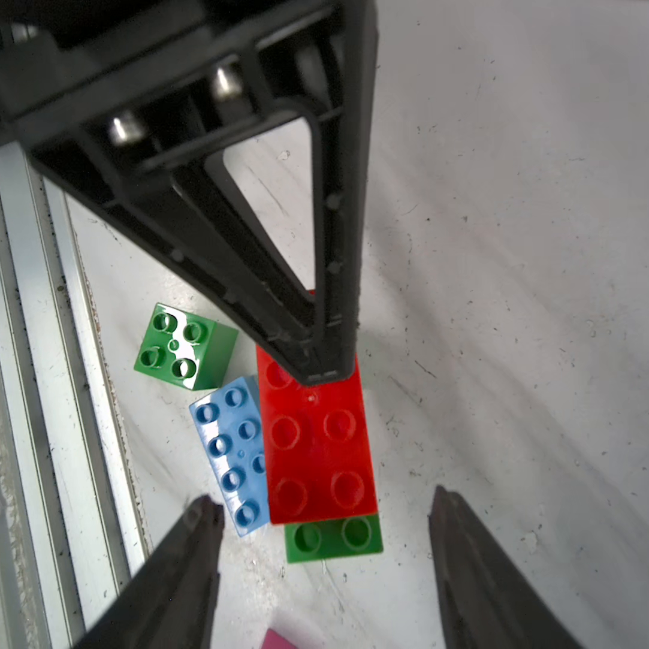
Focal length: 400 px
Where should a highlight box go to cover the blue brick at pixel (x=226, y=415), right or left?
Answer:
Left.
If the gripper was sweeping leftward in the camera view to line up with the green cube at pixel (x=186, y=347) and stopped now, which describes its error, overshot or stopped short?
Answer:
Stopped short.
